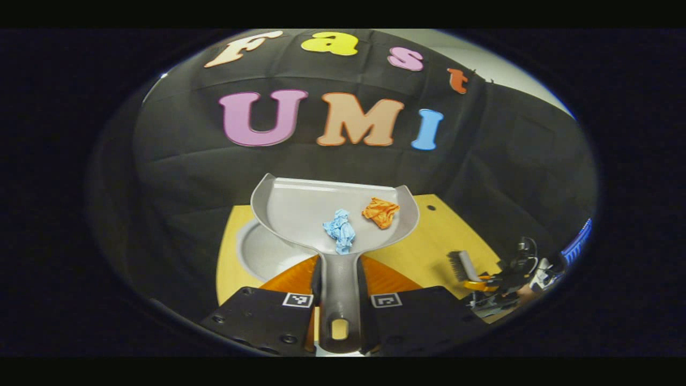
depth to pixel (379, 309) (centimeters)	6
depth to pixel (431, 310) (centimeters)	5
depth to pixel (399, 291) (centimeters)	8
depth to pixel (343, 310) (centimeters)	9
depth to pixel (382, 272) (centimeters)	10
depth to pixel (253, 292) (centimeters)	6
